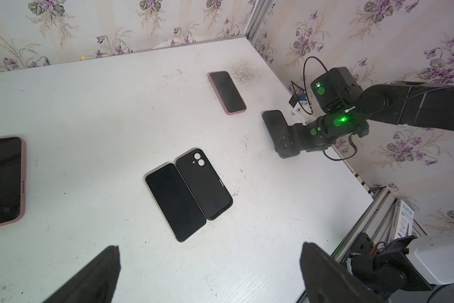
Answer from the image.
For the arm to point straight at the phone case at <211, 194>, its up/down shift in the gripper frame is 191 millimeters down.
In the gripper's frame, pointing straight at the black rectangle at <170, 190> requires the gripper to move down.
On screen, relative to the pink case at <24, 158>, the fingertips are lower.
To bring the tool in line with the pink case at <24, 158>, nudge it left.
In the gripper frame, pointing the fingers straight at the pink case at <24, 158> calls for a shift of 352 millimeters left and 85 millimeters down.
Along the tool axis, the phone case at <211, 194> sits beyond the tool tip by 274 millimeters.
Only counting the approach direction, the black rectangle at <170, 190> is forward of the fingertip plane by 257 millimeters.
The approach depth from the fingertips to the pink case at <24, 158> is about 242 millimeters.
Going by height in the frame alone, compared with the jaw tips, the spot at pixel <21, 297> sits lower.
